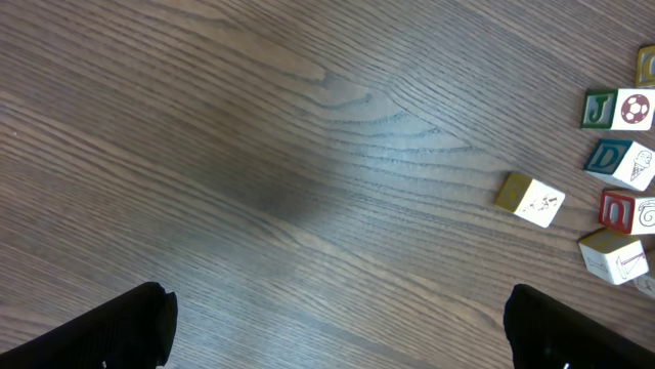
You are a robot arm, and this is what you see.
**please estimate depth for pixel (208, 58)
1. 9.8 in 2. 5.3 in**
1

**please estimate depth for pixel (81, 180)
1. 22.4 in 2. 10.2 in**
2

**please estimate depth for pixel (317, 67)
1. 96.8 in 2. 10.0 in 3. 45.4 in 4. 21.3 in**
2

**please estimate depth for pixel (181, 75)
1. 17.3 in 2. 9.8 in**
2

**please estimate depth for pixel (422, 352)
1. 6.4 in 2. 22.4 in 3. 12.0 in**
3

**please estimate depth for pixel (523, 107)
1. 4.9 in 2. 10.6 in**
2

